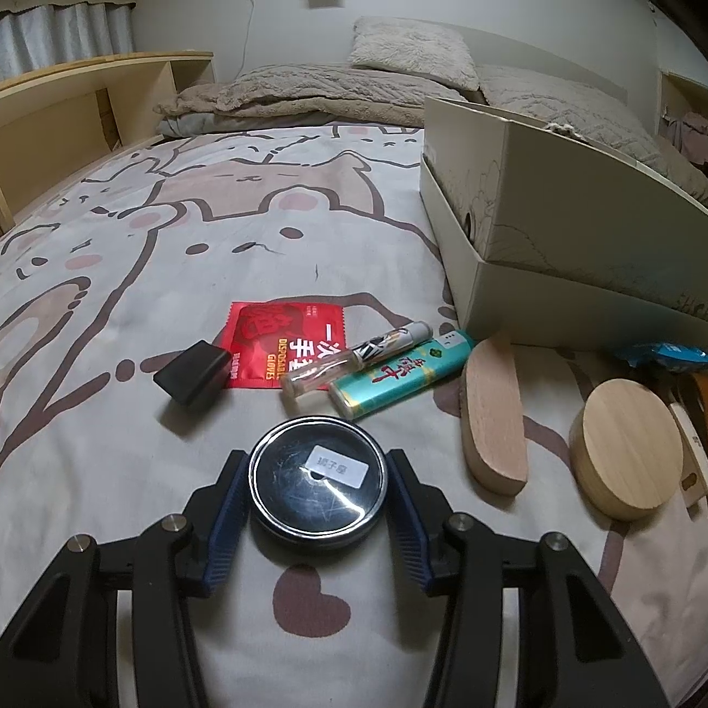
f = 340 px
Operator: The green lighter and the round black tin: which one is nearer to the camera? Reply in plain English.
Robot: The round black tin, I think.
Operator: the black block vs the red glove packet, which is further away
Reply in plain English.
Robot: The red glove packet, I'd say.
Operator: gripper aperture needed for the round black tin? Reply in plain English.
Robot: Something like 4.5 cm.
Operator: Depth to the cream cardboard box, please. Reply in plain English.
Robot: 10.8 cm or so.
